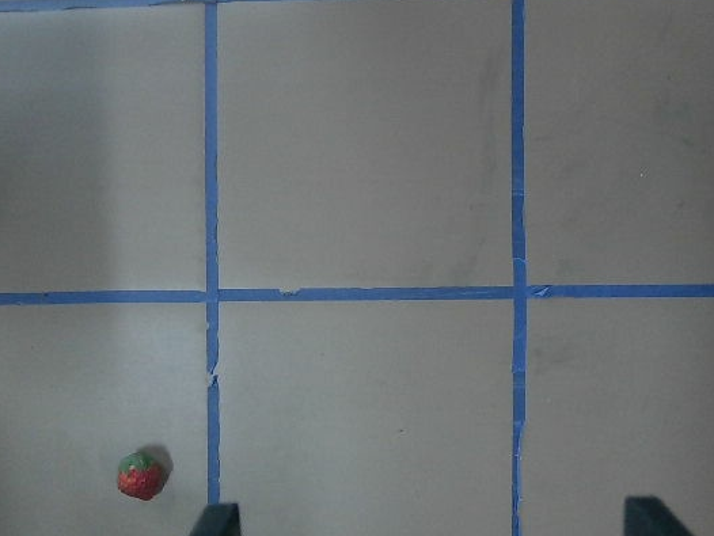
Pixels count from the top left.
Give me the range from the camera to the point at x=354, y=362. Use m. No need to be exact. 0.50 metres.
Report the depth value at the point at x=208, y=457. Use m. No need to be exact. 0.51 metres.
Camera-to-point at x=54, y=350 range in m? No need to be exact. 0.52 metres.
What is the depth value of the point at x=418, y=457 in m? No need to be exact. 0.49 metres.
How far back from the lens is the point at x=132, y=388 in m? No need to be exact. 0.51 metres.
